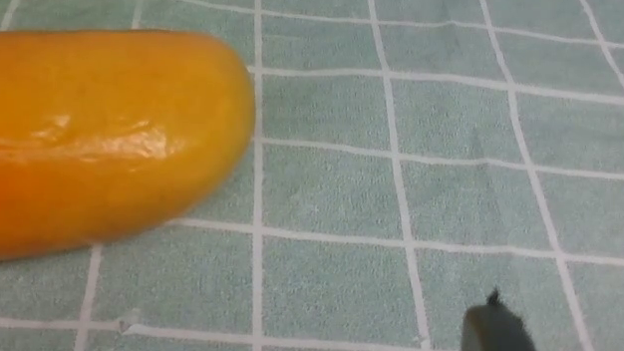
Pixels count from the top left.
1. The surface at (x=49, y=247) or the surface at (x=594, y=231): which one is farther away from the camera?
The surface at (x=594, y=231)
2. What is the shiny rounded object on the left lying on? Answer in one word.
Cloth
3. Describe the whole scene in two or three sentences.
A smooth, shiny orange object with a rounded end lies at the left, partly cut off by the edge of the photo. It rests on a grey-green cloth with a grid of pale lines. A dark tip, probably part of the gripper, shows at the bottom right.
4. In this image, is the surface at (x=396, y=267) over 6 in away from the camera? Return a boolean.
True
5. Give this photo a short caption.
Orange object on a green checked cloth
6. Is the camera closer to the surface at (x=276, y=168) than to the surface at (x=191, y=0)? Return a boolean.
True
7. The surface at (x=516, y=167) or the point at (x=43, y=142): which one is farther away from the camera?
The surface at (x=516, y=167)
